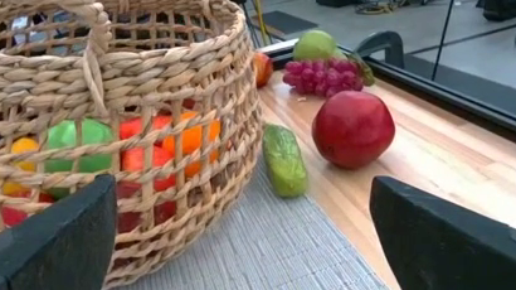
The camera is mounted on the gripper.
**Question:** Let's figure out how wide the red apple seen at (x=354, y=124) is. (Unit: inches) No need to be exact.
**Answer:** 3 inches

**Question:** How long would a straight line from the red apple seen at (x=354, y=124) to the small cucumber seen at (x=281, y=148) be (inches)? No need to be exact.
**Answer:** 3 inches

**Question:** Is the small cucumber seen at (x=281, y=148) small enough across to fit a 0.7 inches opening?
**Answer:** no

